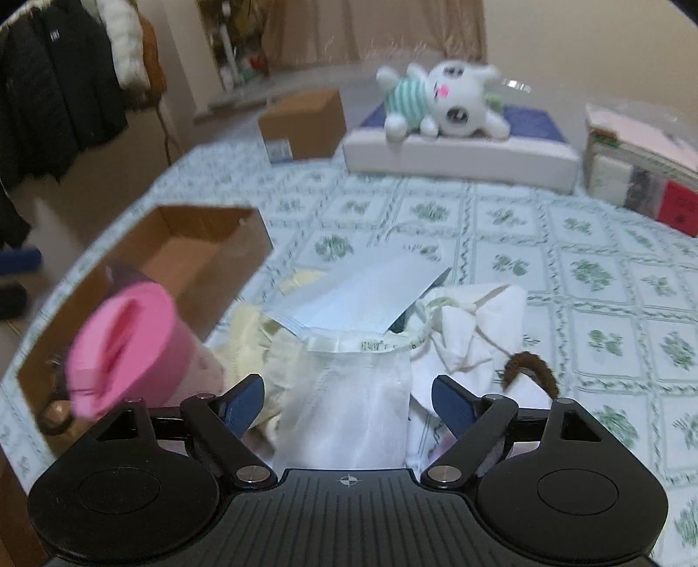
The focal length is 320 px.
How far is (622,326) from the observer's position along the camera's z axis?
0.767 feet

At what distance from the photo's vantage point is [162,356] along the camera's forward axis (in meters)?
0.148

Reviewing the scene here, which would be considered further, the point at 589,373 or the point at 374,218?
the point at 374,218

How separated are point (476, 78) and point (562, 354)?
38.5cm

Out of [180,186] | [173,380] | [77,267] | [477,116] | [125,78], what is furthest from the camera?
[125,78]

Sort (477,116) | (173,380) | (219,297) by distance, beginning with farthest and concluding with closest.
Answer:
1. (477,116)
2. (219,297)
3. (173,380)

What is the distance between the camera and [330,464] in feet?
0.620

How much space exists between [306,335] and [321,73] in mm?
1732

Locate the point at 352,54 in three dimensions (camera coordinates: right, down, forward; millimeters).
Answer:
(28, -1543, 1607)

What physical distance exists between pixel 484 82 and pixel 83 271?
75.5cm

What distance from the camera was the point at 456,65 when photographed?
365 mm

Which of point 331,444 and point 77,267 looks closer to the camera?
point 331,444

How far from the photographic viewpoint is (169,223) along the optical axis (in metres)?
0.448

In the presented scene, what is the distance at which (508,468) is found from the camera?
2.07 inches

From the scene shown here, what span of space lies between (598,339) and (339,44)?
2.150m

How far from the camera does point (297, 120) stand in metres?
0.509

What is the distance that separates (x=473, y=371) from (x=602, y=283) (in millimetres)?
196

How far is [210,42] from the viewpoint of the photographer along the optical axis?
130.6cm

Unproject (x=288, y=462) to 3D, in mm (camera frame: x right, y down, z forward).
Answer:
(-38, 104, 190)

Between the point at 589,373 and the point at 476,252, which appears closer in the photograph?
the point at 589,373

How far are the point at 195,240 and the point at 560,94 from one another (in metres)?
1.173

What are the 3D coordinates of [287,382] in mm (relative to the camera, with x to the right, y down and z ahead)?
(-41, 54, 214)

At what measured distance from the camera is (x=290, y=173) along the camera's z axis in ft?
1.781
